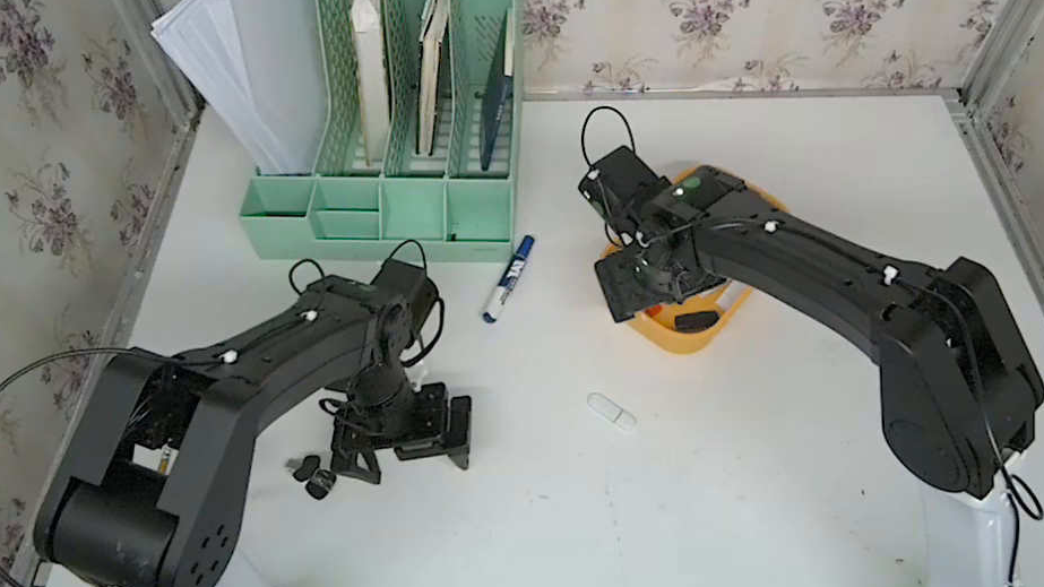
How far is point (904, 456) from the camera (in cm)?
55.5
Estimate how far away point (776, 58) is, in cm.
124.3
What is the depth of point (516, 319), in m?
0.997
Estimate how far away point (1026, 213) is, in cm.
116.3
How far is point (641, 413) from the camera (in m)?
0.915
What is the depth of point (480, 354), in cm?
98.9
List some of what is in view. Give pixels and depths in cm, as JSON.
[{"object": "white flat usb drive", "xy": [702, 412], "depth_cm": 92.3}, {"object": "white slider usb drive", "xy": [548, 500], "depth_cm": 85.9}, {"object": "white book in organizer", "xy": [370, 6], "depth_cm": 94.5}, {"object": "white green-band usb drive", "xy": [621, 387], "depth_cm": 93.0}, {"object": "beige notebook in organizer", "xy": [437, 10], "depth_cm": 103.0}, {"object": "white paper stack", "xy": [250, 35], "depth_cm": 97.1}]
